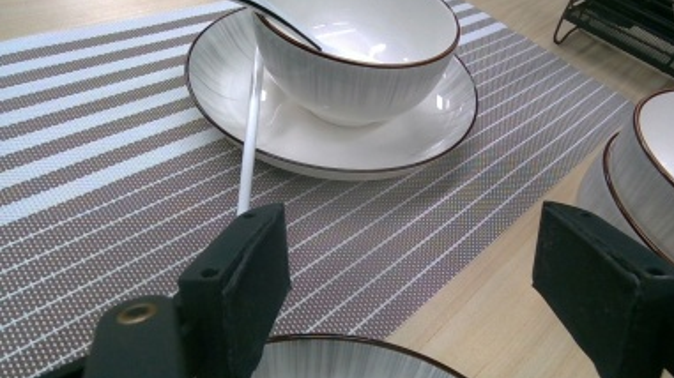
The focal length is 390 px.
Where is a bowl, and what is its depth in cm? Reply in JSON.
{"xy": [390, 30], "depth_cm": 25.2}
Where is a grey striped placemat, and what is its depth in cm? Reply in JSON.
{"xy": [121, 166], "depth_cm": 20.7}
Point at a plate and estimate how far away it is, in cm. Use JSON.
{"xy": [314, 147], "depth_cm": 23.1}
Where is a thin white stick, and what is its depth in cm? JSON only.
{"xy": [257, 87], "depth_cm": 20.7}
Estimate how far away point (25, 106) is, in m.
0.220
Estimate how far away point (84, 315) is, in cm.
15.8
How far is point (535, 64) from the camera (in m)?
0.361
